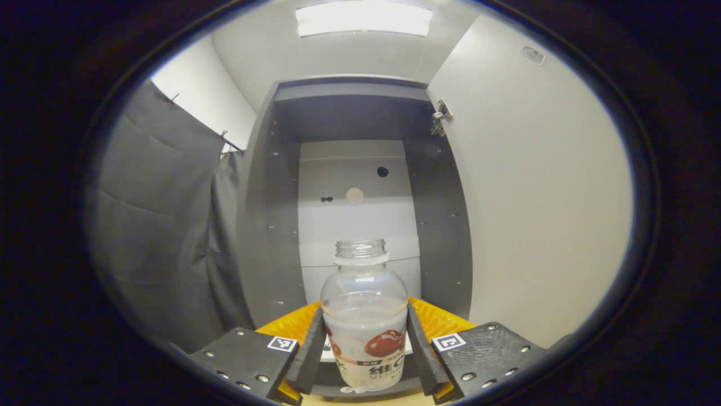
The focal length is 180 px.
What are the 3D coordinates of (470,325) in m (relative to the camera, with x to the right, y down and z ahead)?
(0.071, 0.087, 0.073)

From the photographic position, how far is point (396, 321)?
93 mm

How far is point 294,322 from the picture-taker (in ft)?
0.303

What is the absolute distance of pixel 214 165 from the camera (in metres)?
0.767

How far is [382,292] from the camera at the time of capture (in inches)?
4.10

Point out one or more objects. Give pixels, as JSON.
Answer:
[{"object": "open door", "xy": [535, 192]}]

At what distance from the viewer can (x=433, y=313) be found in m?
0.100

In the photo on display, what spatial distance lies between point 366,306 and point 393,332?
30 mm

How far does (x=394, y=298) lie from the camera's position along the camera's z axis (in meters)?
0.103

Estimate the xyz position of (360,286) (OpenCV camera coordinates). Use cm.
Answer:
(0.1, 5.9, 10.6)

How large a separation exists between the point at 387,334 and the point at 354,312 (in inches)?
1.14

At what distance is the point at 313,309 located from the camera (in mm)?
115

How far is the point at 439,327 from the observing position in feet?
0.269
